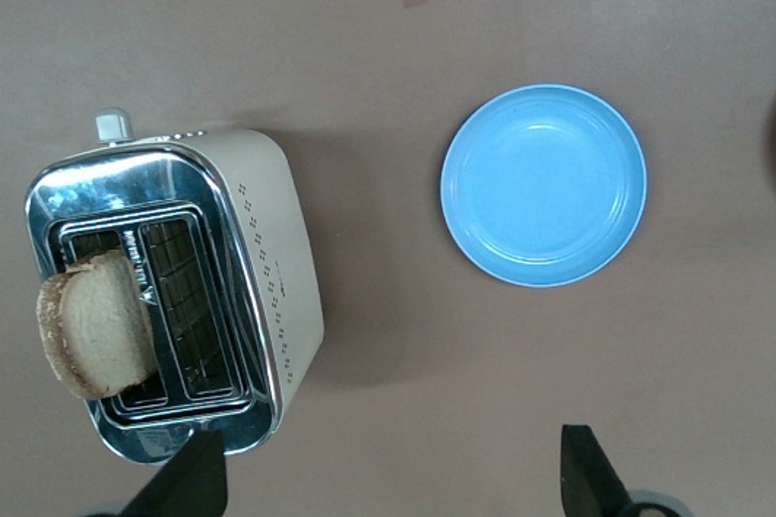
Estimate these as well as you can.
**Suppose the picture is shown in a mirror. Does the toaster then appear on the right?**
Yes

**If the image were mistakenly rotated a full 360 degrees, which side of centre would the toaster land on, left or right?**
Left

